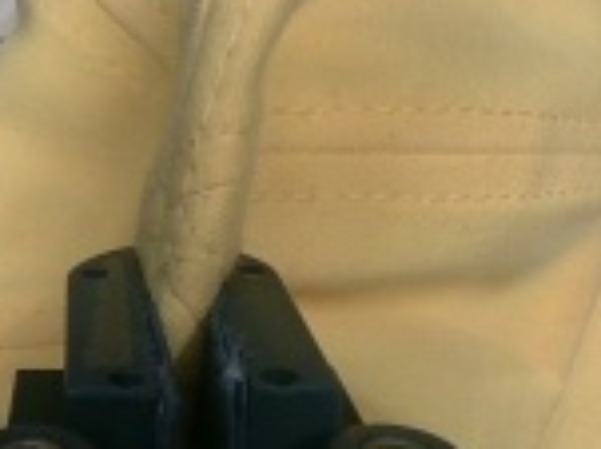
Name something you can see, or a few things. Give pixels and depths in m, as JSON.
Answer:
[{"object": "hat", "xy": [356, 73], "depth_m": 0.142}]

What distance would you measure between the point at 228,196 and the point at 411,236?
0.160ft

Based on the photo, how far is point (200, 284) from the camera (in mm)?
99

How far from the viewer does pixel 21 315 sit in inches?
5.57

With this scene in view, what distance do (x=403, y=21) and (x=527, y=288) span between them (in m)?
0.049

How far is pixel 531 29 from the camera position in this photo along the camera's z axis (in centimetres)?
15.6

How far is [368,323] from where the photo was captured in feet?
0.471

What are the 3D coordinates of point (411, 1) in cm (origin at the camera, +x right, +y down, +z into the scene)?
(1.6, -3.4, 14.6)

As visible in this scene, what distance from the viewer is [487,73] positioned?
0.150 meters

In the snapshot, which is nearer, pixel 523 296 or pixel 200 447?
pixel 200 447

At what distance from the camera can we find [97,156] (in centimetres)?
15.2

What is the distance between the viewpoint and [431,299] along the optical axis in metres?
0.148

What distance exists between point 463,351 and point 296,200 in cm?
3.9

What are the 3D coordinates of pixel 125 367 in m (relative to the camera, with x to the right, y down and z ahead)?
(-0.017, 0.014, 0.082)

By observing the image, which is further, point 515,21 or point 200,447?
point 515,21

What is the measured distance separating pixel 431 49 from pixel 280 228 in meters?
0.038

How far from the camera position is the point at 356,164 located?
0.459ft

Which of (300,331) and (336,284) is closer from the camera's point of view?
(300,331)
